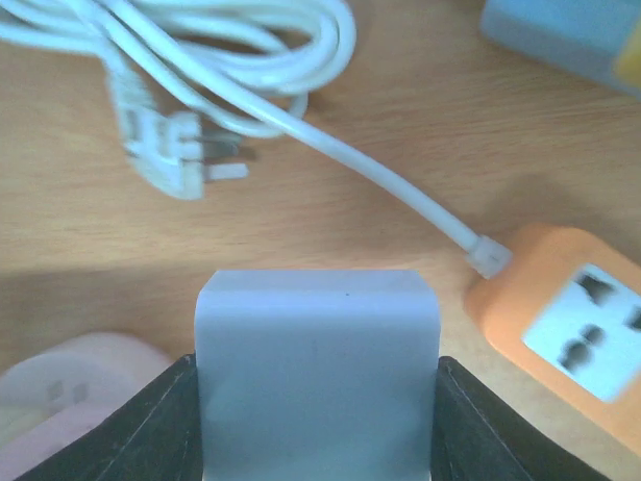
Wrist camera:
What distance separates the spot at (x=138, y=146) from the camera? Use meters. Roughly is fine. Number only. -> 0.15
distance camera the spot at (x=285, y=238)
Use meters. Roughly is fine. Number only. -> 0.18
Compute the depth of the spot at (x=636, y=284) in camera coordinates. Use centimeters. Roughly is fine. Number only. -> 13
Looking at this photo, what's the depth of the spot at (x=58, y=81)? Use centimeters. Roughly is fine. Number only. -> 19
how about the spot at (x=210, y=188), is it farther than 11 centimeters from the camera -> Yes.
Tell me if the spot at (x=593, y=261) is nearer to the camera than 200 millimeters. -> Yes.
